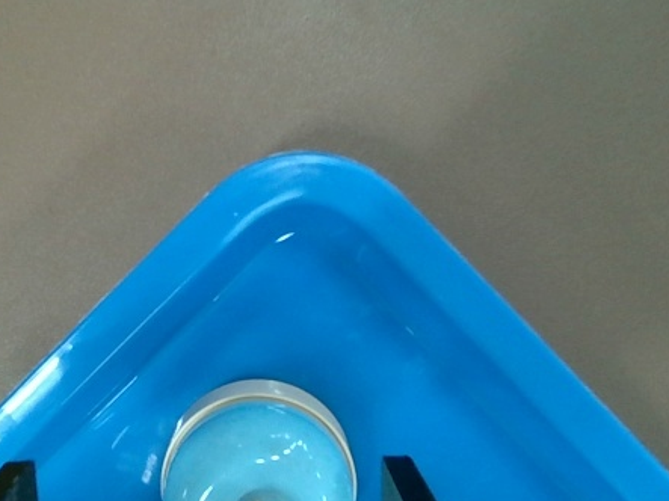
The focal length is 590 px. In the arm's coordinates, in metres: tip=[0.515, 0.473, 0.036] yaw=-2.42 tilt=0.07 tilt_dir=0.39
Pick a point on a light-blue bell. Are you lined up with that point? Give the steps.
Light-blue bell: pixel (260, 468)
Going straight down, the gripper lands at: (210, 463)
Error right in the picture: about 0.014 m
Error up in the picture: about -0.001 m
Picture right, in the arm's axes = (cos(yaw), sin(yaw)) = (cos(-2.42), sin(-2.42)) = (-0.751, -0.661)
Picture up, in the arm's axes = (-sin(yaw), cos(yaw)) = (0.661, -0.751)
Move = error right * picture right + error up * picture up = 0.014 * (-0.751, -0.661) + (-0.001) * (0.661, -0.751) = (-0.011, -0.009) m
Goal = tip + move = (0.515, 0.473) + (-0.011, -0.009) = (0.504, 0.464) m
Distance to move = sqrt((-0.011)^2 + (-0.009)^2) = 0.014 m
Lined up (within 0.02 m)? 0.014 < 0.02, so yes
